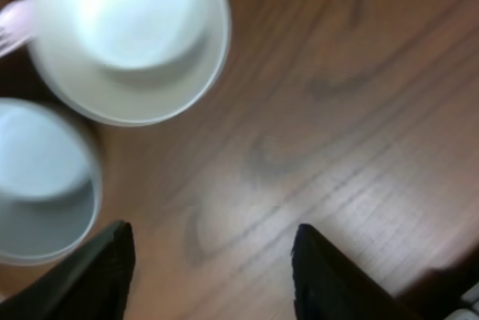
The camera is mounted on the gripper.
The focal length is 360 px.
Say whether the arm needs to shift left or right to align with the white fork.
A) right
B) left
B) left
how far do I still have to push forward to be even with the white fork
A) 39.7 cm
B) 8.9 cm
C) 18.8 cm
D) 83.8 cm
C) 18.8 cm
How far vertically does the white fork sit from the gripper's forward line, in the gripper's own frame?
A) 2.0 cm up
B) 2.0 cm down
A) 2.0 cm up
